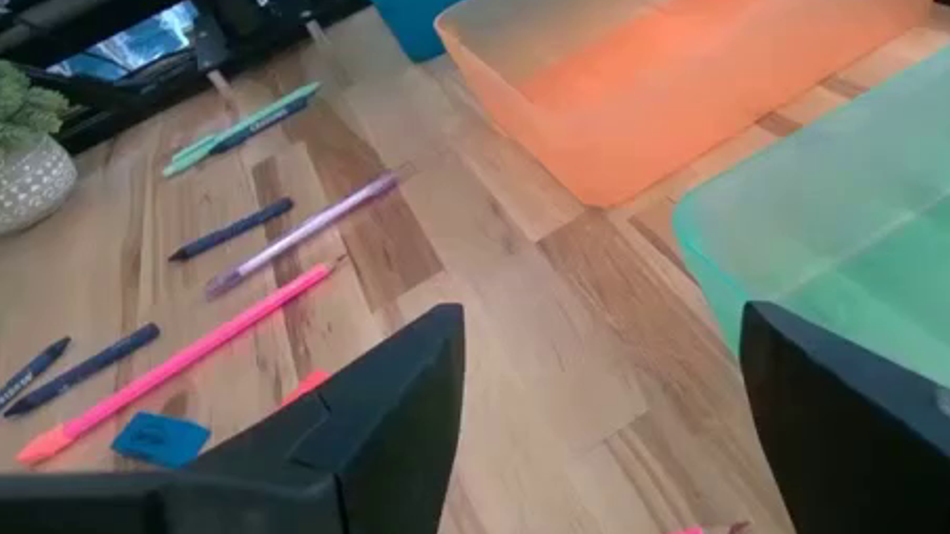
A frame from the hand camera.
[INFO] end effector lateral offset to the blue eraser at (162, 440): 7.6 inches to the left
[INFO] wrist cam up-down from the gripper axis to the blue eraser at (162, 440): 6.2 inches down
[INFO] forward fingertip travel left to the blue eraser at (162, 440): 6.5 inches
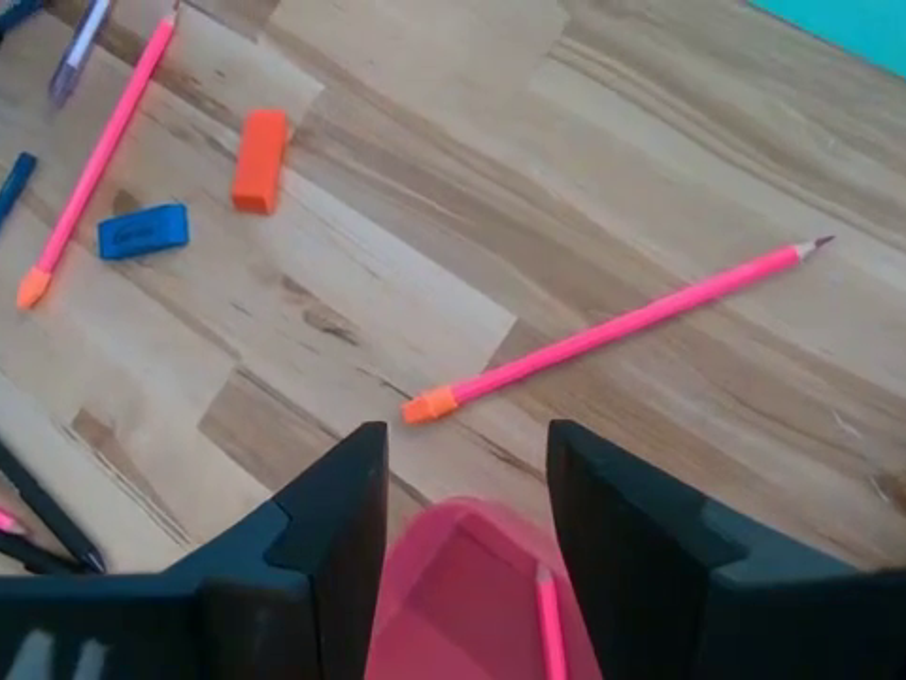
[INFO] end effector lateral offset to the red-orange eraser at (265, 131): 3.5 inches to the left
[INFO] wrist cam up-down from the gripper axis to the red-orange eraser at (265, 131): 1.8 inches up
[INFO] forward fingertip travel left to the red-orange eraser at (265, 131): 8.9 inches
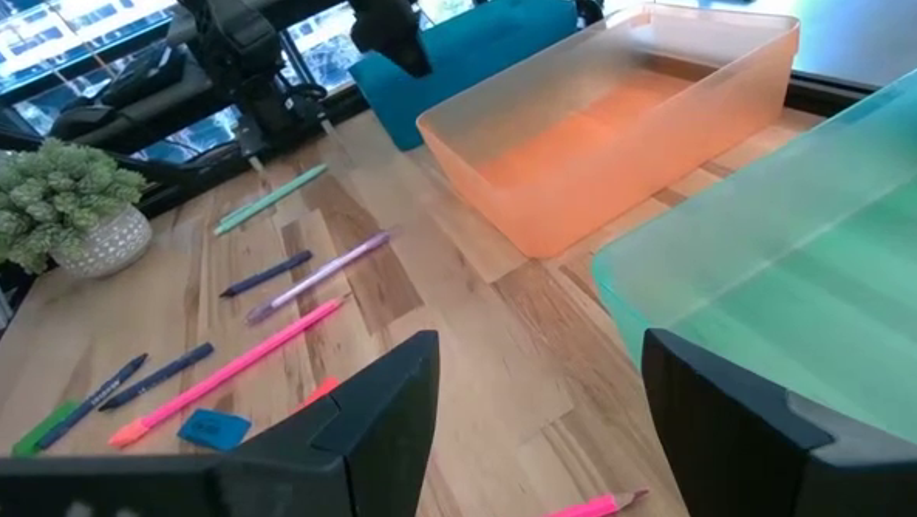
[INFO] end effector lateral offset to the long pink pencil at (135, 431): 10.4 inches to the left
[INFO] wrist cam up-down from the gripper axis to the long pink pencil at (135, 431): 6.8 inches down
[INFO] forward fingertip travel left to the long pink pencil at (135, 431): 7.2 inches
